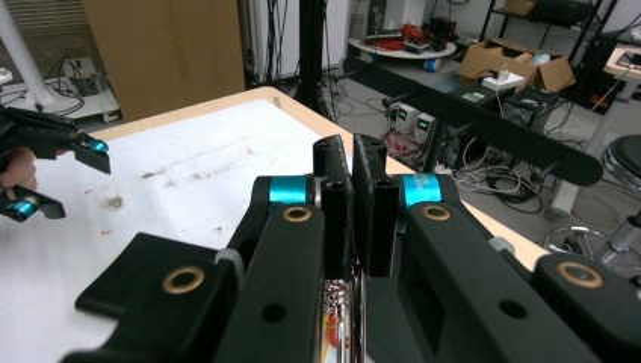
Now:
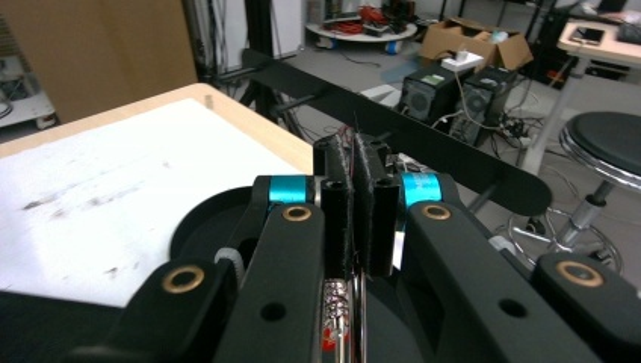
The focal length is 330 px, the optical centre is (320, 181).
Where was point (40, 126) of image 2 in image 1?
[105, 120]
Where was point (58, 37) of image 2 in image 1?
[130, 41]
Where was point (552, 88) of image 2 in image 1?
[594, 112]
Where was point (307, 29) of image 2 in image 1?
[349, 44]
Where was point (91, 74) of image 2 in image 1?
[153, 76]
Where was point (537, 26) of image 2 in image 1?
[581, 50]
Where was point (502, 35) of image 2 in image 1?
[544, 57]
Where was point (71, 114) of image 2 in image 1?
[135, 111]
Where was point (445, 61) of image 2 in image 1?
[486, 80]
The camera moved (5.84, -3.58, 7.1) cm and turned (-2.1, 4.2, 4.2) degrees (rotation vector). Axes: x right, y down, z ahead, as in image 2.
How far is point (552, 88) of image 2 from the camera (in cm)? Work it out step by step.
Same point in image 1: (594, 112)
Lens distortion: small
With the camera's turn undone = (594, 112) rotated by (2.1, -4.2, -4.2) degrees = (552, 85)
Shift in y = 85 − 88 = -3 px, too small to triangulate
Depth by eye ≈ 229.9 cm
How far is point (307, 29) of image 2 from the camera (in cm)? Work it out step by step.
Same point in image 1: (349, 44)
Lens distortion: small
With the camera's turn undone = (349, 44) rotated by (2.1, -4.2, -4.2) degrees = (314, 29)
Shift in x = 314 − 307 = 7 px, too small to triangulate
Depth by eye ≈ 278.4 cm
